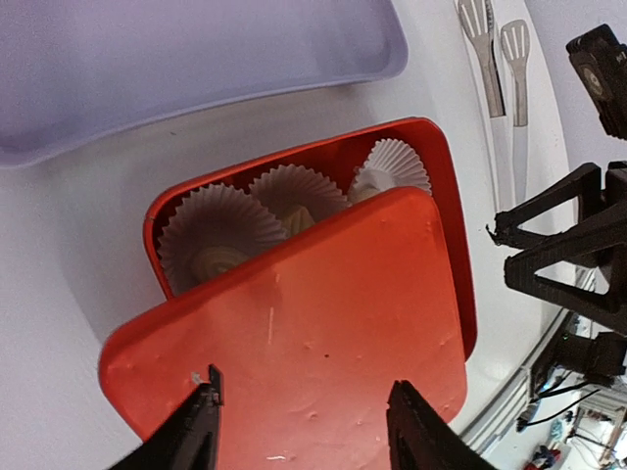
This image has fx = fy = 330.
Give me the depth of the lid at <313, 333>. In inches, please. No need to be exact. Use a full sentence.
The distance between the lens and the lid at <313, 333> is 6in.
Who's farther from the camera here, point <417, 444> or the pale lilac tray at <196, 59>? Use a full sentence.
As for point <417, 444> and the pale lilac tray at <196, 59>, the farther away is the pale lilac tray at <196, 59>.
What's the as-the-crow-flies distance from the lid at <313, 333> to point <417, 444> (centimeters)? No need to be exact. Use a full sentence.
Taking depth into account, the lid at <313, 333> and point <417, 444> are 8cm apart.
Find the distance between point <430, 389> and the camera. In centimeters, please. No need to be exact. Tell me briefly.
The estimated depth of point <430, 389> from the camera is 19cm.
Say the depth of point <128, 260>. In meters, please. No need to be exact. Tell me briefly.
The camera is separated from point <128, 260> by 0.17m.
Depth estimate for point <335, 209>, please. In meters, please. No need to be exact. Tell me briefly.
From the viewpoint of this photo, point <335, 209> is 0.20m away.
